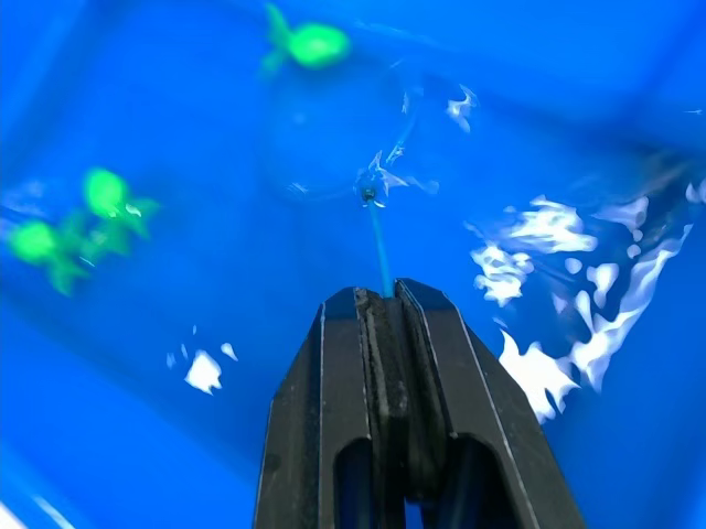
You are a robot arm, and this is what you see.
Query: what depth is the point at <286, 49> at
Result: 0.168 meters
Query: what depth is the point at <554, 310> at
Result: 0.135 meters
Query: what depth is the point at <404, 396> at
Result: 0.063 meters
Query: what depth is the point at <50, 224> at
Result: 0.180 meters
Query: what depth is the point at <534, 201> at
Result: 0.145 meters
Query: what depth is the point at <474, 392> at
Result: 0.060 meters
